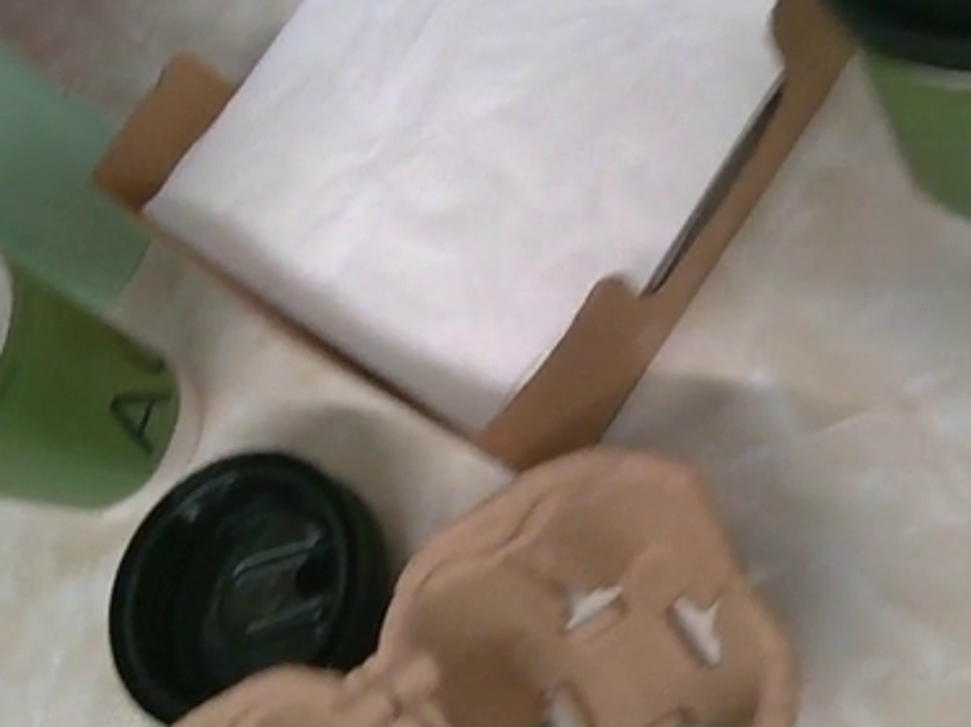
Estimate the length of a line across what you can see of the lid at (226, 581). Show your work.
Actual span ≈ 9.1 cm
Opposite edges: (112, 615), (381, 537)
Span in pixels = sqrt((381 - 112)^2 + (615 - 537)^2) = 280 px
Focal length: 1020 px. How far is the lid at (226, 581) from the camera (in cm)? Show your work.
Depth = focal length * actual span / span in pixels = 1020 * 9.1 / 280 = 33.1 cm
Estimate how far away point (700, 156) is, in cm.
30.3
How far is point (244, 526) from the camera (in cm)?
34.1
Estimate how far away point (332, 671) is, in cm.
29.6
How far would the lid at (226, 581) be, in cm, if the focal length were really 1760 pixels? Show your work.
Depth = focal length * actual span / span in pixels = 1760 * 9.1 / 280 = 57.2 cm
